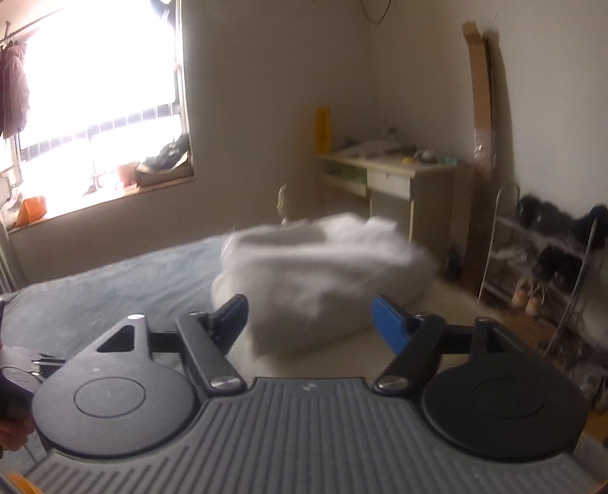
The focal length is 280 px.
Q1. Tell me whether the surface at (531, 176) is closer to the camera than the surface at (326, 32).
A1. Yes.

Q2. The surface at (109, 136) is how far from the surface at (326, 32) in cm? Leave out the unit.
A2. 185

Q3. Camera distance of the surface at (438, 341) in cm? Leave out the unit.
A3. 8

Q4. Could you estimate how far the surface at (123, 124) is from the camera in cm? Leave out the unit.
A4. 183

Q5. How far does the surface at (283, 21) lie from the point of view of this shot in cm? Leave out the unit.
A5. 136

